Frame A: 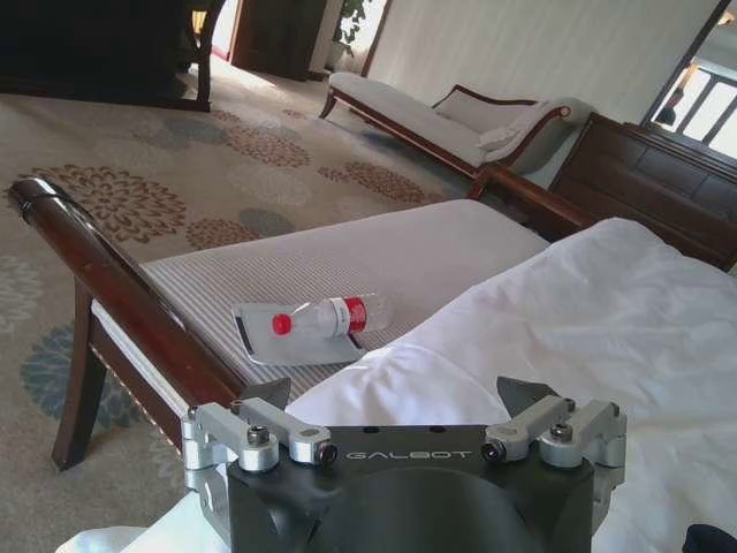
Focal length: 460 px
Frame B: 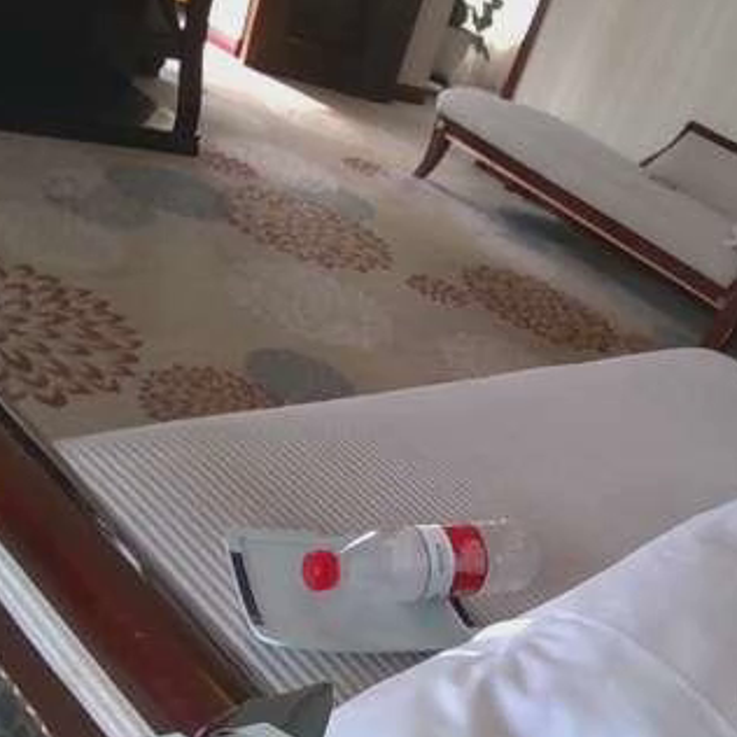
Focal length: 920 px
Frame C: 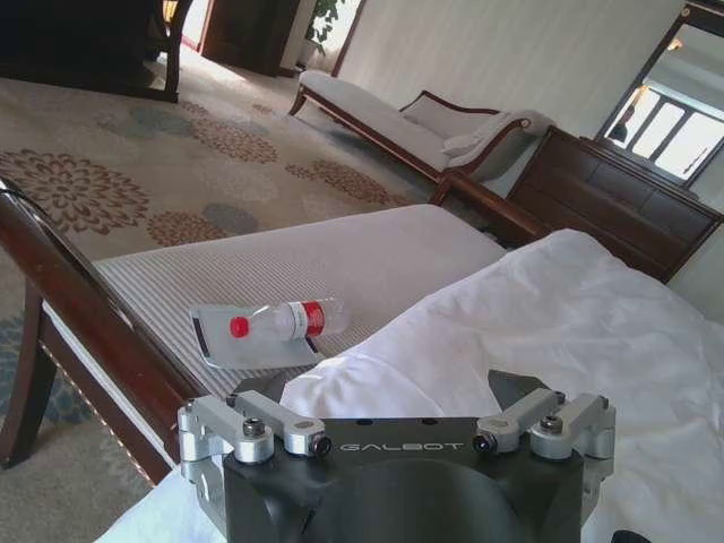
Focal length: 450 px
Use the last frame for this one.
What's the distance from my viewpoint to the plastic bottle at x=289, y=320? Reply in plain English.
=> Looks like 71.8 cm.
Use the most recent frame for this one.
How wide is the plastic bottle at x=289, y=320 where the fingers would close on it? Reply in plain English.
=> Approximately 6.1 cm.
